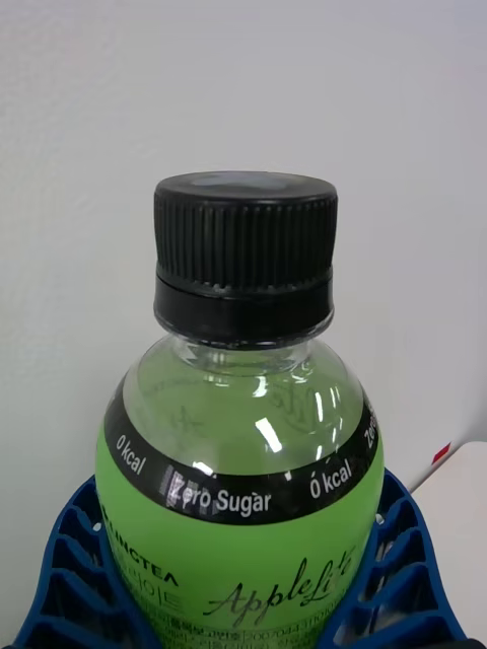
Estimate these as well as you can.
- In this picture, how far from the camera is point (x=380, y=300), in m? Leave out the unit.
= 0.331
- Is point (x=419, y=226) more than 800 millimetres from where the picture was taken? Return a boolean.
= false
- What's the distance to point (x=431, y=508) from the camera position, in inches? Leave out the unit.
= 20.1
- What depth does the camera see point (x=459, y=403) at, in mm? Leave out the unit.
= 514
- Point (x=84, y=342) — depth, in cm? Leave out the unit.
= 20.0
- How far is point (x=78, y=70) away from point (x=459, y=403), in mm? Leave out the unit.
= 535
